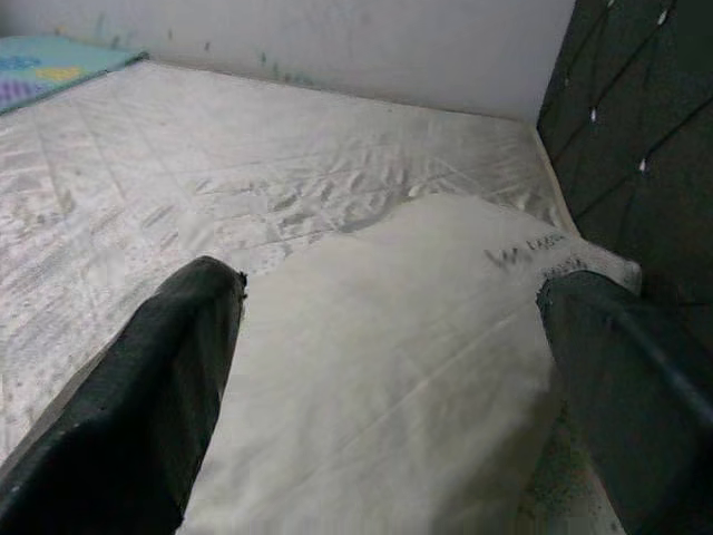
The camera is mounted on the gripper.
Comparing how far the spot at x=104, y=181 and the spot at x=510, y=328 are from the camera, the nearer is the spot at x=510, y=328.
The estimated depth of the pillow near x=391, y=368 from the camera is 0.33 m.
The spot at x=393, y=488 and the pillow near x=391, y=368 are 0.08 m apart.
